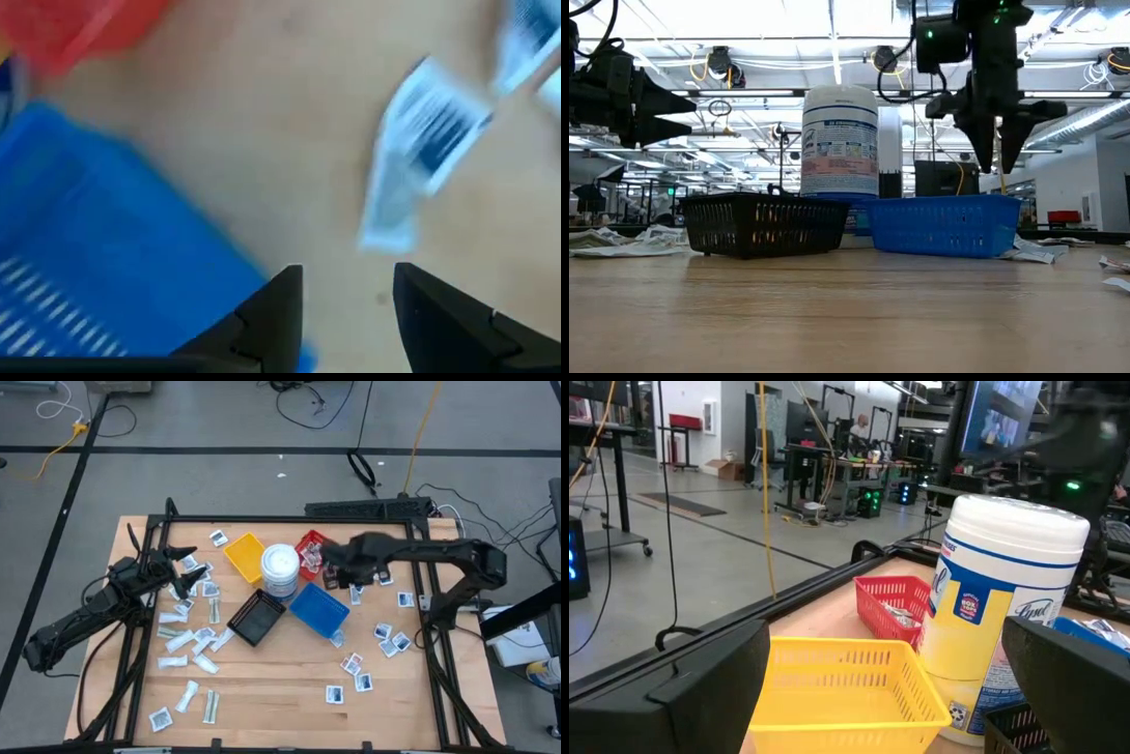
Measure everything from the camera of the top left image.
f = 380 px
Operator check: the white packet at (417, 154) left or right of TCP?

Right.

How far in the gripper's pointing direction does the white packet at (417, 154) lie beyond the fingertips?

About 9.7 centimetres.

